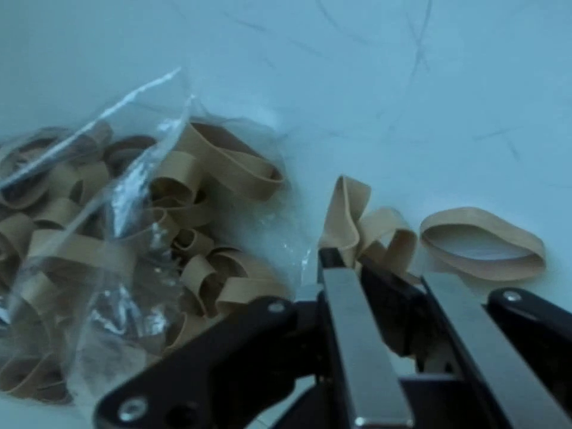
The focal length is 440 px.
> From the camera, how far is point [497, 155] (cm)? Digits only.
18.1
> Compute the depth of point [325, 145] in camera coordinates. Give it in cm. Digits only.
20.0
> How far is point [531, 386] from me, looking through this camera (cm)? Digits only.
8.2
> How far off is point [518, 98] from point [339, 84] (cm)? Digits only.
6.8
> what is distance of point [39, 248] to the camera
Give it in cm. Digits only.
19.8
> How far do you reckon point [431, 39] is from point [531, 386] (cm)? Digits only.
12.9
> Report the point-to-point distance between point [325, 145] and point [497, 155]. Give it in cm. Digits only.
7.1
